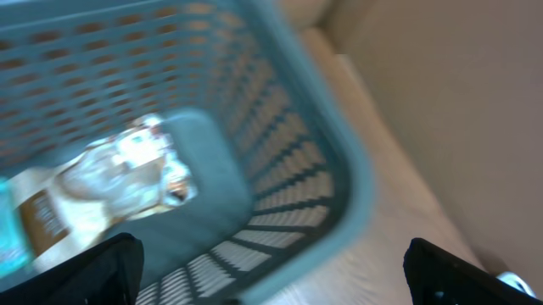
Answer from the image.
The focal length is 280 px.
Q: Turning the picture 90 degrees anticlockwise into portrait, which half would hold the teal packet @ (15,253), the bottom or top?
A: bottom
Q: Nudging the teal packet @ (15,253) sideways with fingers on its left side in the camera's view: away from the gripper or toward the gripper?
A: toward the gripper
